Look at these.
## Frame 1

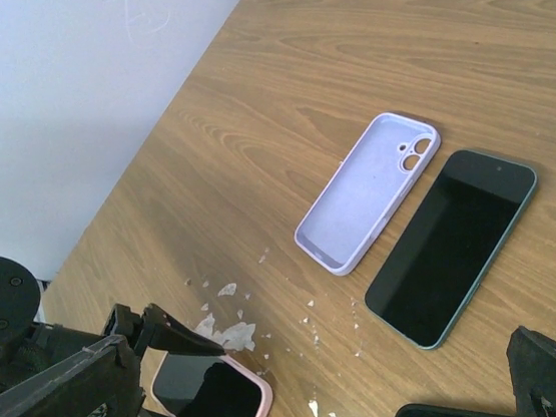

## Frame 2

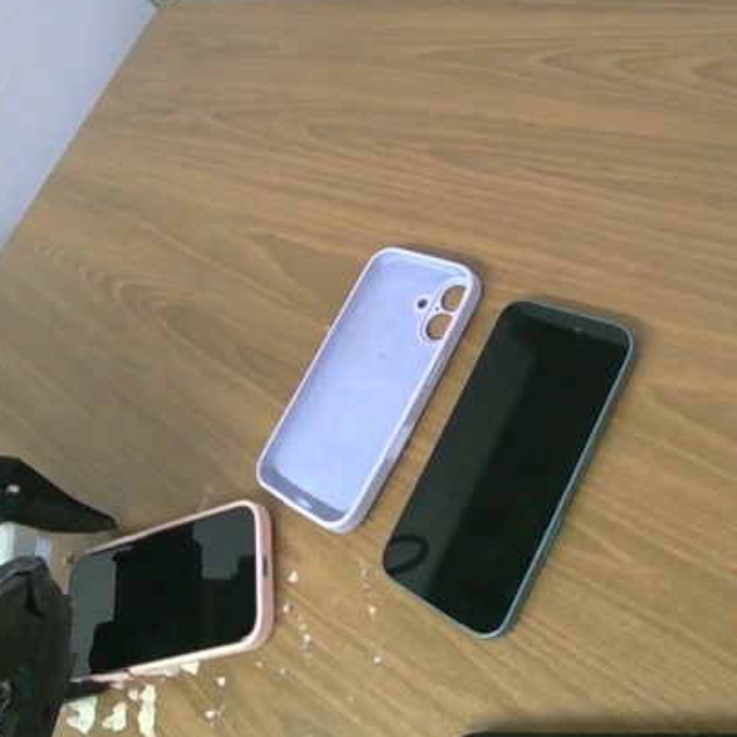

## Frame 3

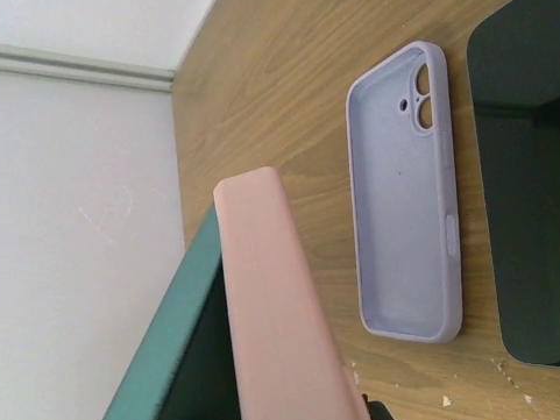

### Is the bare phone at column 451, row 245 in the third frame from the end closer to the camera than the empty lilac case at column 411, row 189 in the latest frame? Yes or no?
no

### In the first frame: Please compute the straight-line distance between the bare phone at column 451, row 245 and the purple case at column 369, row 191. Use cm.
around 9.5 centimeters

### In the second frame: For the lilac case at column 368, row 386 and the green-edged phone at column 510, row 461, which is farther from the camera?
the lilac case

